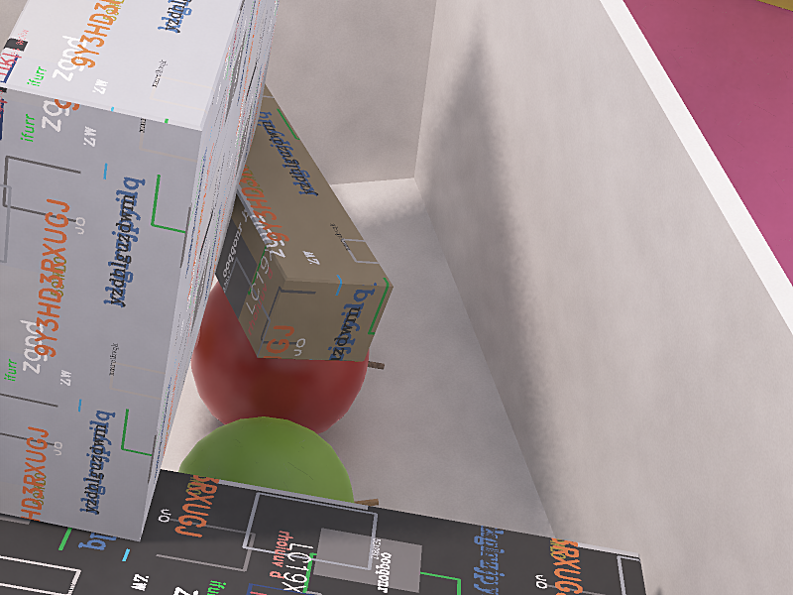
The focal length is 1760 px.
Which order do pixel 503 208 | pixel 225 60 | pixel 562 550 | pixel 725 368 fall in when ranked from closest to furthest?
pixel 225 60 < pixel 725 368 < pixel 562 550 < pixel 503 208

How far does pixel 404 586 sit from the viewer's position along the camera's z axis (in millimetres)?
541

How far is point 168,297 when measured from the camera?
47.3 cm

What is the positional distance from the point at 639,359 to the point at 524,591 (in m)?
0.098

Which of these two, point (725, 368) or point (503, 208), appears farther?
point (503, 208)

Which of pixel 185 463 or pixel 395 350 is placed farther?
pixel 395 350

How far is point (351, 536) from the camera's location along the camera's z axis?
56.4 centimetres

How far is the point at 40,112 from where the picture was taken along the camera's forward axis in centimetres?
43.8

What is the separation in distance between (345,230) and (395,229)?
0.587ft

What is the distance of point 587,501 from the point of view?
0.669 meters

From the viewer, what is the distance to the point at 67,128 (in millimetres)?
440

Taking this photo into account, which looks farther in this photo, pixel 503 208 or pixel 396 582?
pixel 503 208

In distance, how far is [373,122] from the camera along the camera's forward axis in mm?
844

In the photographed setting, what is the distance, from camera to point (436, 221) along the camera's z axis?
2.759 feet

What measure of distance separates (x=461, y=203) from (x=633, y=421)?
209mm

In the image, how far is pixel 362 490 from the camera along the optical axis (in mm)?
720

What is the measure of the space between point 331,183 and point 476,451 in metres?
0.184

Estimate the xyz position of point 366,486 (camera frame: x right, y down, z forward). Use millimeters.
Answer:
(-12, 77, 722)

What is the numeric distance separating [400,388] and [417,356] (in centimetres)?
2.2

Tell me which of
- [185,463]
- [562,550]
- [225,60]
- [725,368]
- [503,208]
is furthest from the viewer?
[503,208]

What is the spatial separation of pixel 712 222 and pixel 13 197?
8.27 inches

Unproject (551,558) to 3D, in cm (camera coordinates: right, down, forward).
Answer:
(5.1, 8.5, 57.3)

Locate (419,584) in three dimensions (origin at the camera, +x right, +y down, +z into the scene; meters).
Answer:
(0.007, 0.089, 0.544)
